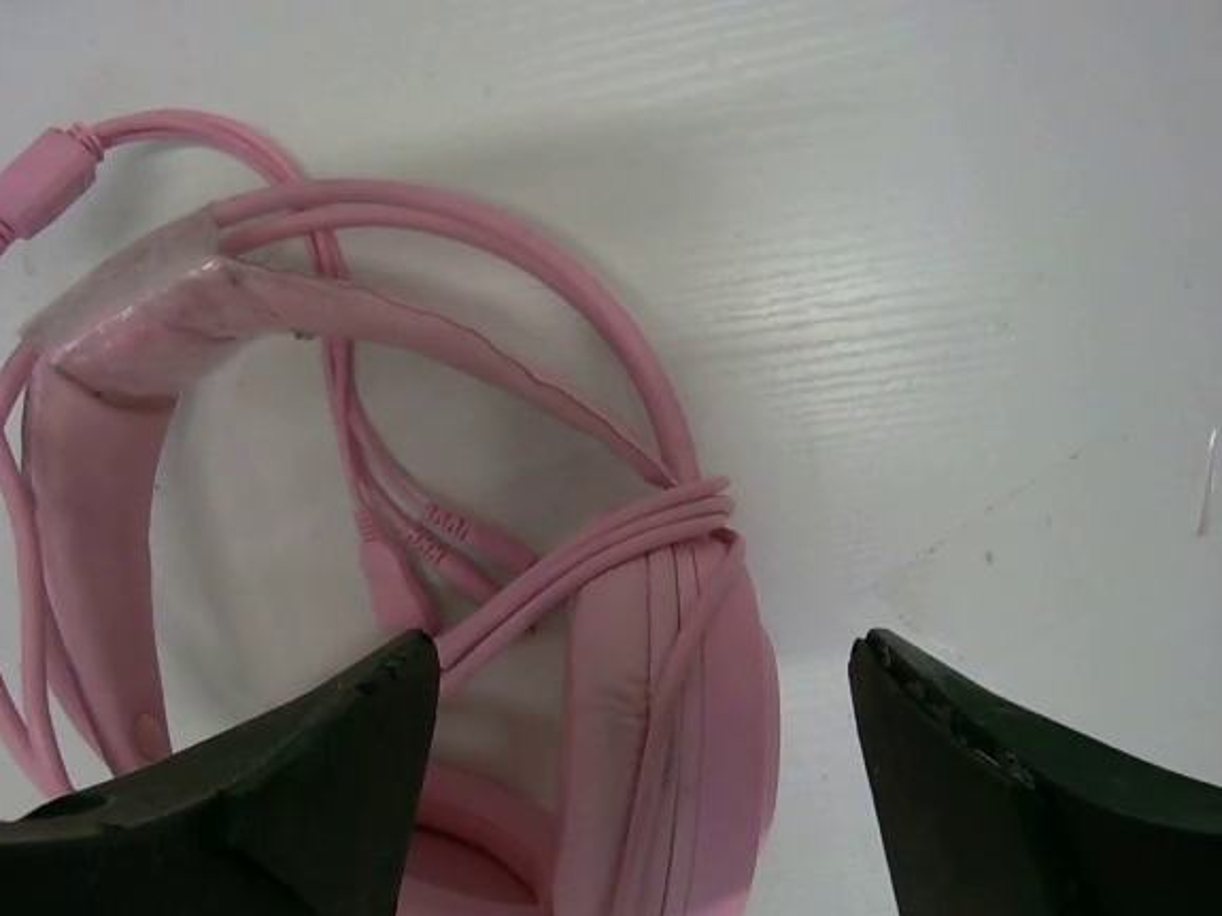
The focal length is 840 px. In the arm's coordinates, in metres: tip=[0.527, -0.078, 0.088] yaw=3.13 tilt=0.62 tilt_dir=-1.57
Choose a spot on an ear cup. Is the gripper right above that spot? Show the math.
Ear cup: at (645, 649)
Spot straight below the gripper: (644, 606)
Offset right in the image ≈ 0.000 m
Offset up in the image ≈ -0.007 m
Image right, in the arm's axes = (cos(yaw), sin(yaw)) = (cos(3.13), sin(3.13)) = (-1.000, 0.012)
Image up, in the arm's axes = (-sin(yaw), cos(yaw)) = (-0.012, -1.000)
Move = offset right × image right + offset up × image up = 0.000 × (-1.000, 0.012) + (-0.007) × (-0.012, -1.000) = (0.000, 0.007) m
Goal = tip + move = (0.527, -0.078) + (0.000, 0.007) = (0.527, -0.071) m
Distance to move = √(0.000² + 0.007²) = 0.007 m
Lined up (within 0.02 m)? 0.007 < 0.02, so yes
